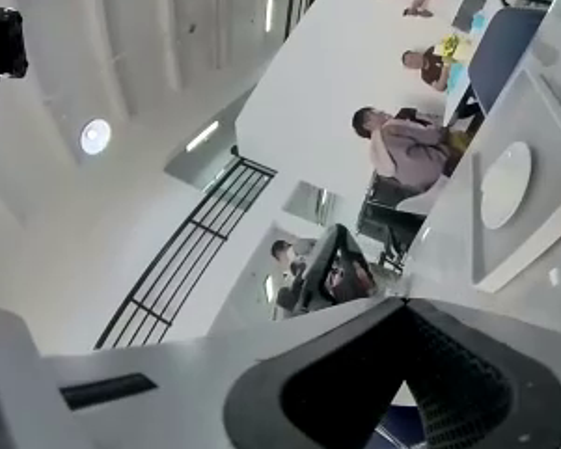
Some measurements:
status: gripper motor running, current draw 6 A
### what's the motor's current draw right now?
6 A

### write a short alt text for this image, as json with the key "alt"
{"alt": "sideways view from a gripper camera of a bright white room with people seated in the background"}

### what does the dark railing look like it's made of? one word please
metal

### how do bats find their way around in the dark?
many bats make high-pitched calls and listen for the echoes, which is called echolocation.

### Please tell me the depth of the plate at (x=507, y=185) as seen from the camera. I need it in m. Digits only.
0.34

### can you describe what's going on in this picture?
it's a tilted view of a bright room with white walls, where a few people are sitting in the background. a light-coloured tray with a round white plate in it sits on a white surface on the right, and black gripper parts fill the bottom of the view. there's also a dark railing and some ceiling lights.

